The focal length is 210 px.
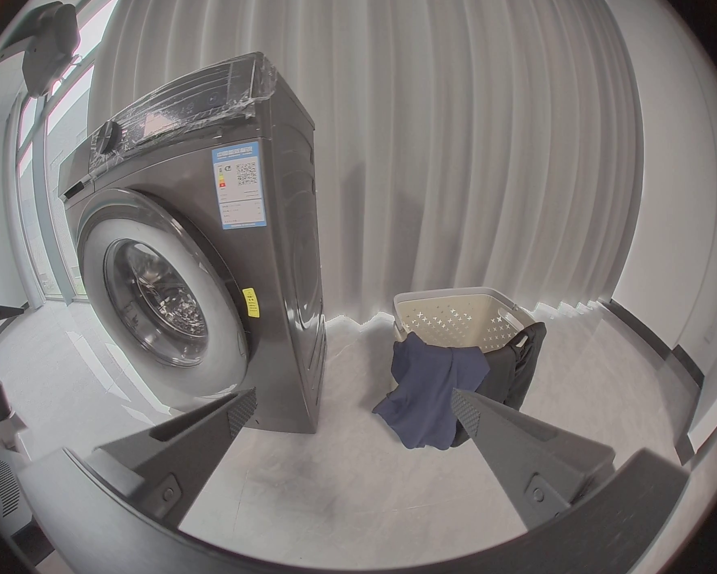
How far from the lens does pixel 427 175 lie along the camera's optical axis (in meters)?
0.714

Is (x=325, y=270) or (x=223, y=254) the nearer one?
(x=223, y=254)

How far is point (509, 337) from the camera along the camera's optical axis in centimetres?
57.2

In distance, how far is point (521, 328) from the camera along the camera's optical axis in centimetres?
53.2

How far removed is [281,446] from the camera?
20.19 inches

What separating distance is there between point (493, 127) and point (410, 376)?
1.000 metres

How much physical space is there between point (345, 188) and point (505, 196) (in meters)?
0.686

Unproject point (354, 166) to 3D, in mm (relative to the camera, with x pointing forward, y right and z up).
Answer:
(722, -13, 450)

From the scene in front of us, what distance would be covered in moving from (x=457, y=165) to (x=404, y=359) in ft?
2.520

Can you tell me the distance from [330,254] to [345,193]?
0.265 m

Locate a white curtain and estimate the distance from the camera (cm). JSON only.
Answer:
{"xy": [460, 136], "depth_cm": 67.6}

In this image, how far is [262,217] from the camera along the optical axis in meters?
0.257

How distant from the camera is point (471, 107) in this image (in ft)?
1.941

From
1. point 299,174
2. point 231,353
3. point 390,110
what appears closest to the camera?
point 231,353

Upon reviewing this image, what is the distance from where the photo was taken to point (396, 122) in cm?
69.2

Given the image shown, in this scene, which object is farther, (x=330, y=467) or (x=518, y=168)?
(x=518, y=168)

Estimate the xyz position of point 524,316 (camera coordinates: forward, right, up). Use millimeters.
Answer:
(523, 486, -86)

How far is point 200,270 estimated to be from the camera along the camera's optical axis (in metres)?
0.255
